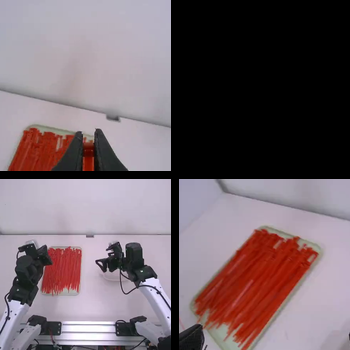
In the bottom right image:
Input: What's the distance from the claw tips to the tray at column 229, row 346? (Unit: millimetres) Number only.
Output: 339
